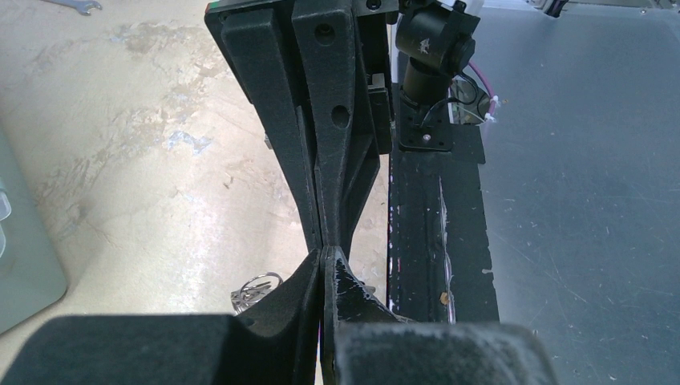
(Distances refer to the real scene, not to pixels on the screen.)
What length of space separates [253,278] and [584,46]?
0.647 m

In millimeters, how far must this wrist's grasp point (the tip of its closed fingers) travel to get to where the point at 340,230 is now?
13

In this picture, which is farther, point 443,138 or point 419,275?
point 443,138

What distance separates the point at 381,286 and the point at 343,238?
8.51 inches

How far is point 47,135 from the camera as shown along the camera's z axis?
44.4 cm

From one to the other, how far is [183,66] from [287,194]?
28.8 centimetres

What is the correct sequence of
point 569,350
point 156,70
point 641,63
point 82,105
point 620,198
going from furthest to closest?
point 641,63 > point 156,70 > point 82,105 > point 620,198 > point 569,350

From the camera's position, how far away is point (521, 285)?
360 millimetres

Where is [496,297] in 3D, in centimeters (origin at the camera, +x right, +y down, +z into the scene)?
(15.6, 10.5, 35.3)

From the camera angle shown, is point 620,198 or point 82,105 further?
point 82,105

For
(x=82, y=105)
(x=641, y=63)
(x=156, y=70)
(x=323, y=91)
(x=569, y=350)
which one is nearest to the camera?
(x=323, y=91)

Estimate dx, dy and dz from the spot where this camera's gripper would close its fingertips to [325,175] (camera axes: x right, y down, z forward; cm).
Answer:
(0.0, -3.3, 0.1)

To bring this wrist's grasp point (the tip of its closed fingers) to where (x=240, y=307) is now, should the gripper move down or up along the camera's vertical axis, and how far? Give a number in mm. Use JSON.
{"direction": "down", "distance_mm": 87}

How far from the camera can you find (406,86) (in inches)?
18.35

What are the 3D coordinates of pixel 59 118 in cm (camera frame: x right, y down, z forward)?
(-38.6, -10.4, 46.0)

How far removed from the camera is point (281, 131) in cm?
14.9

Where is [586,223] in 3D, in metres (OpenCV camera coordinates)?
(0.285, 0.033, 0.403)

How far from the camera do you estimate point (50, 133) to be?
0.446 meters

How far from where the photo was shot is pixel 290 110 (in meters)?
0.145

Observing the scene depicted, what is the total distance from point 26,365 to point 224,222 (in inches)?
14.83

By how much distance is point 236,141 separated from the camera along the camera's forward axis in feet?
1.483

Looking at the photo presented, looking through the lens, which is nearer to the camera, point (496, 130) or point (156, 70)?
point (496, 130)

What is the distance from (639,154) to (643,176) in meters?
0.038

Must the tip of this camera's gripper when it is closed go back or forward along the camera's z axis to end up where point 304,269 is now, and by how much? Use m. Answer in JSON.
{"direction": "back", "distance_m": 0.032}

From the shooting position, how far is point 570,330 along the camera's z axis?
1.113 ft

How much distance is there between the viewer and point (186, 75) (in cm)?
51.2

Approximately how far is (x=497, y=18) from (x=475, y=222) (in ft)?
1.403
